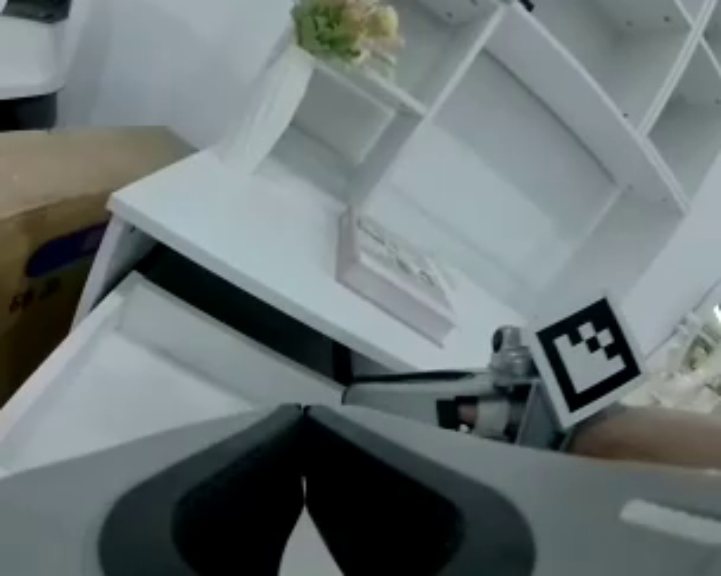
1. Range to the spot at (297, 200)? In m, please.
0.596m
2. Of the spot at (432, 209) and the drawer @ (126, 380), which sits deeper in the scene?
the spot at (432, 209)
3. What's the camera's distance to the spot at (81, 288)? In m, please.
0.488m
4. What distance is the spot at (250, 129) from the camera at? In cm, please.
48.3cm
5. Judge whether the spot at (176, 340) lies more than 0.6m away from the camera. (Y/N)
N
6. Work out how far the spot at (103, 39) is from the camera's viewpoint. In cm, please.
63.4cm
